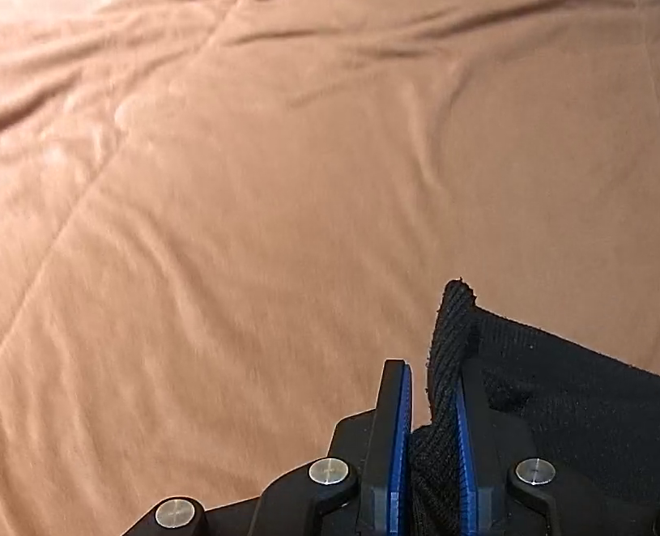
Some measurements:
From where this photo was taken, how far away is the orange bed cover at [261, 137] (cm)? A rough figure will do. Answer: 31 cm
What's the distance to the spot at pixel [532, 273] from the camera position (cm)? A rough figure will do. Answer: 25 cm
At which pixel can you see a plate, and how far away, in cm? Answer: no plate visible
